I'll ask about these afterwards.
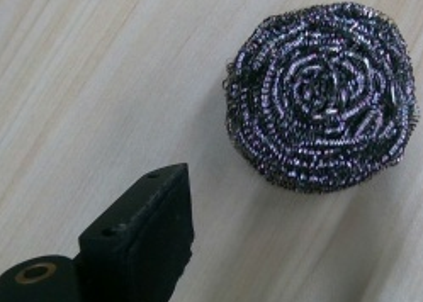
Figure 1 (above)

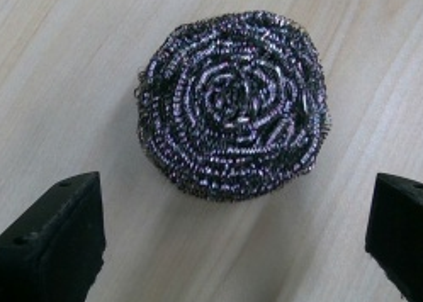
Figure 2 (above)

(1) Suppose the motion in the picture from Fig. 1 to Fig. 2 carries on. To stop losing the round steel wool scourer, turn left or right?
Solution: left
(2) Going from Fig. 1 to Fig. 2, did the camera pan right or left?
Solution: right
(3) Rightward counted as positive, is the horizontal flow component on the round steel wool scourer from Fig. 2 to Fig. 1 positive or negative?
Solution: positive
